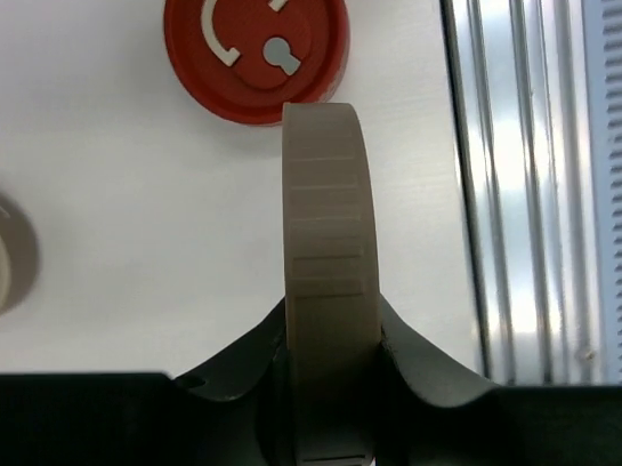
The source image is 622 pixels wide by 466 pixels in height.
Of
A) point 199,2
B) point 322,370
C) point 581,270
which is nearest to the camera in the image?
point 322,370

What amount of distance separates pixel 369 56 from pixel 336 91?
0.116 feet

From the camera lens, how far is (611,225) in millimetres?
331

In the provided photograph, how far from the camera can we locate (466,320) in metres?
0.359

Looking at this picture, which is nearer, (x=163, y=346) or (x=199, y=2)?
(x=199, y=2)

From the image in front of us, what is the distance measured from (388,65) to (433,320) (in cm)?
20.3

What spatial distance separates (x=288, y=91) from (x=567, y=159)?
0.214 m

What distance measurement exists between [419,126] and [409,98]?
0.85 inches

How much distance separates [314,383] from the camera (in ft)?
0.307

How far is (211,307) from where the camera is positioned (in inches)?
14.93

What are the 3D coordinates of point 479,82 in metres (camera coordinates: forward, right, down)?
(0.324, 0.125, -0.111)

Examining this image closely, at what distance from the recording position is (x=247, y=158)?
0.353 m

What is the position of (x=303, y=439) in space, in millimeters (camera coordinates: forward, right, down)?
(95, -2, 45)

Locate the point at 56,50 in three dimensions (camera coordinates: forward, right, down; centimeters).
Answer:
(35.2, -19.6, -14.0)

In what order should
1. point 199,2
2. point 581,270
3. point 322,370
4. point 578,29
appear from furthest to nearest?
point 581,270, point 578,29, point 199,2, point 322,370

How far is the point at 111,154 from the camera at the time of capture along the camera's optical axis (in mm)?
363

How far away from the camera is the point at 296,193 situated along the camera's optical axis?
9.7 centimetres

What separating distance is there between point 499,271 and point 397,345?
0.937 ft

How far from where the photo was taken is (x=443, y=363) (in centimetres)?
8.2

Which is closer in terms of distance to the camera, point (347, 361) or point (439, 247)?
point (347, 361)

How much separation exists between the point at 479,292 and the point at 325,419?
29.3cm

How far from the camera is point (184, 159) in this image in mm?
358

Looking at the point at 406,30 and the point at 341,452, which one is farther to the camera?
the point at 406,30
